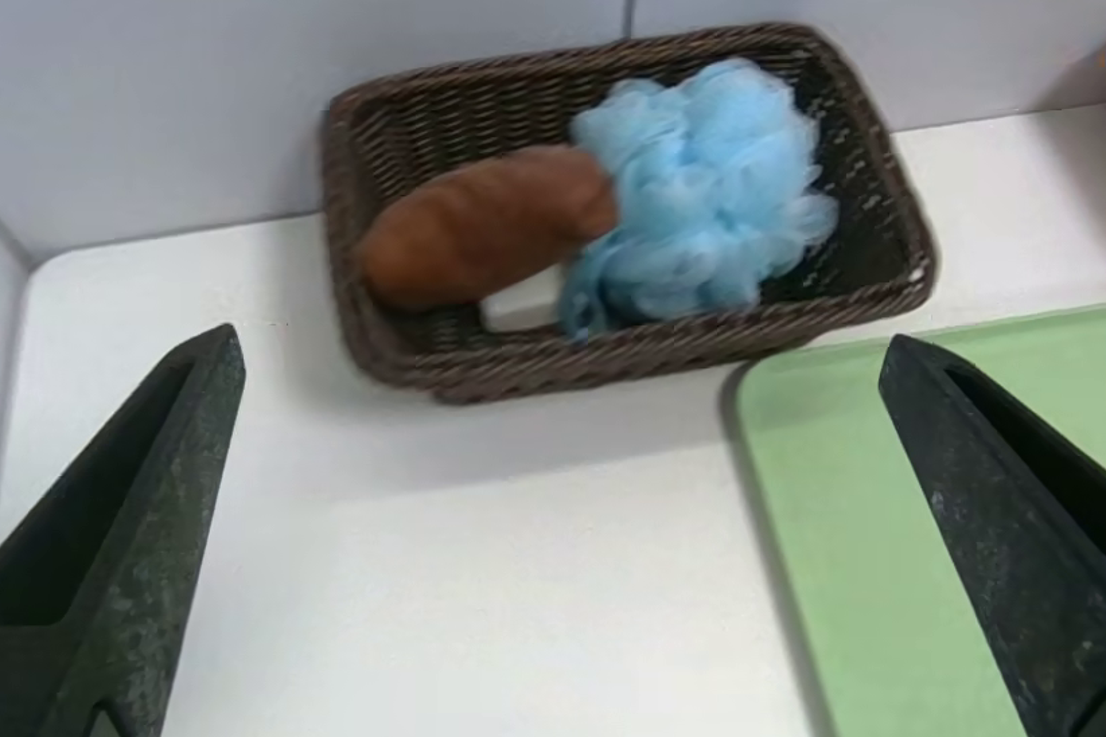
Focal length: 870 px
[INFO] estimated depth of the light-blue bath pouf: 442 mm.
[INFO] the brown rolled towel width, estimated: 65 mm.
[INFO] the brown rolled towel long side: 133 mm.
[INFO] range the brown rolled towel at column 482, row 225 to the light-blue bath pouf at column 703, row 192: 114 mm.
